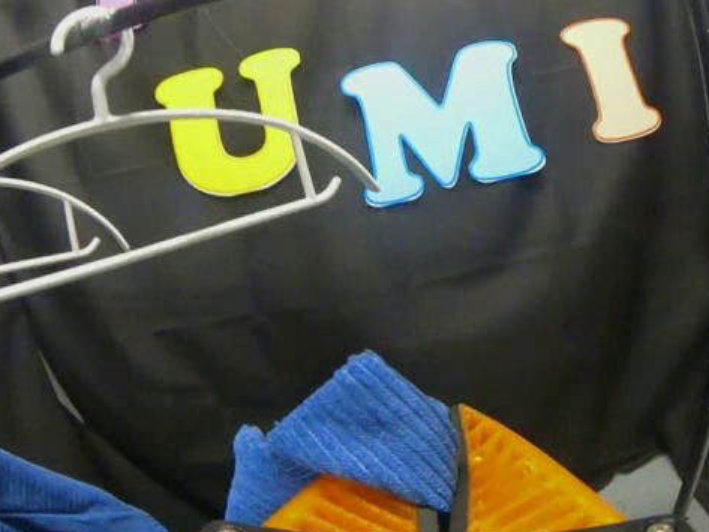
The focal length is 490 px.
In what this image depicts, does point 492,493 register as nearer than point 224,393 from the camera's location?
Yes

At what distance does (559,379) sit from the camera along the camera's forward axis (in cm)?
94.5

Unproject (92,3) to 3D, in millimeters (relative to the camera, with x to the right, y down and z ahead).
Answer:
(-676, -653, 861)

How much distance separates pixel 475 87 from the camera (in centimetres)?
84.0

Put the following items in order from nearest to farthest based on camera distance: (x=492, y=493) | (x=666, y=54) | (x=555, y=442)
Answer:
(x=492, y=493) < (x=666, y=54) < (x=555, y=442)

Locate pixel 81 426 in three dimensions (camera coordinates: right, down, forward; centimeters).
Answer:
(-65.7, 45.1, 94.0)

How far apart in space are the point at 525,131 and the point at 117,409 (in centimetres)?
112.2

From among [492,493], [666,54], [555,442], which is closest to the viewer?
[492,493]

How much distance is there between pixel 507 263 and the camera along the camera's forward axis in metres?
0.898

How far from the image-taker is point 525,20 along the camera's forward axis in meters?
0.809

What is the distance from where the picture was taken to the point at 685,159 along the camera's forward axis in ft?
2.796

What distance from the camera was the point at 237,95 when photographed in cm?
89.3

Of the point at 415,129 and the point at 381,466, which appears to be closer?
the point at 381,466

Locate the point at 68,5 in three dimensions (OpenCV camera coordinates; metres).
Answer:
(-0.756, -0.659, 0.857)

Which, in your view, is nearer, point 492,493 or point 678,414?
point 492,493

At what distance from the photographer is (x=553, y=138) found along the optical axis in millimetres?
852

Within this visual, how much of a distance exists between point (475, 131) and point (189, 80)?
0.606 meters

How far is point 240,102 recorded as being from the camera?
2.936 feet

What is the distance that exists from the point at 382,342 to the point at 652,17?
1.005 meters

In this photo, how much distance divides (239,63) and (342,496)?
3.150 feet

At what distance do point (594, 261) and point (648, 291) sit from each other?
191 millimetres

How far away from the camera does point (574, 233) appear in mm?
884

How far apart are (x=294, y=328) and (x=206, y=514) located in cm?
63.2
